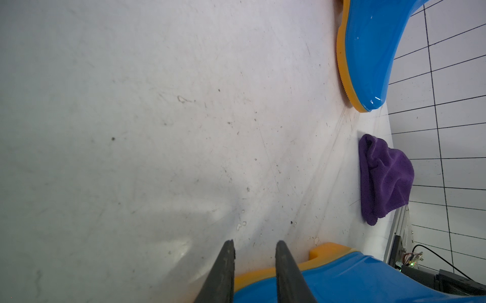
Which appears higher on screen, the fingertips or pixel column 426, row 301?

the fingertips

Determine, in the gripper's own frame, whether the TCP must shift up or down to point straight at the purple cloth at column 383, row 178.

down

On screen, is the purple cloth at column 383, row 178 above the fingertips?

yes

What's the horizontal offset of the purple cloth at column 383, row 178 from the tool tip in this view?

20.8 centimetres to the right

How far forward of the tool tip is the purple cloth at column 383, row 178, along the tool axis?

15.4 centimetres

